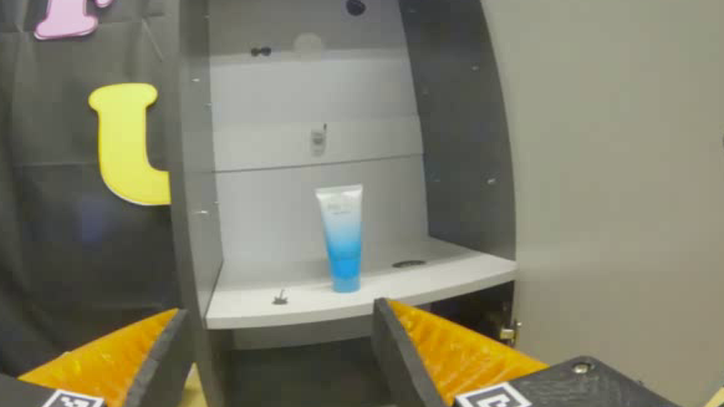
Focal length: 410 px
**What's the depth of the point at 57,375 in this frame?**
8.3 cm

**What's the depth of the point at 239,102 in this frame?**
64.5 cm

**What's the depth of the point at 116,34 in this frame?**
77.6 cm

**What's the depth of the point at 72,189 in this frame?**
75.1 cm

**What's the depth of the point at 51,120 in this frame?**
72.7 cm

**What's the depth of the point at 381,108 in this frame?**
71.4 cm

